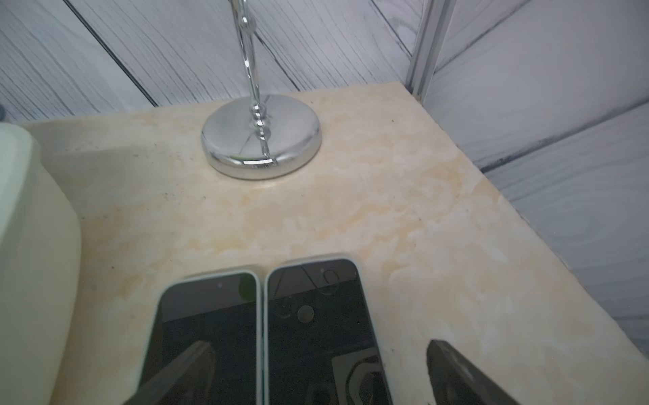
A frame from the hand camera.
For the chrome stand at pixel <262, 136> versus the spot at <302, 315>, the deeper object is the chrome stand at pixel <262, 136>.
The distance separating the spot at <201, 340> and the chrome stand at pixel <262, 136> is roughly 19 cm.
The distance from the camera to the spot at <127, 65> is 32 cm.
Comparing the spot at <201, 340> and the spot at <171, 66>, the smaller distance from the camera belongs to the spot at <201, 340>.
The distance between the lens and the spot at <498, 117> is 29 cm.
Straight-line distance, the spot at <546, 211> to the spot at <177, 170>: 40 cm.
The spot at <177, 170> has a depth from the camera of 24 cm.
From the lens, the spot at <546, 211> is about 25 cm away.
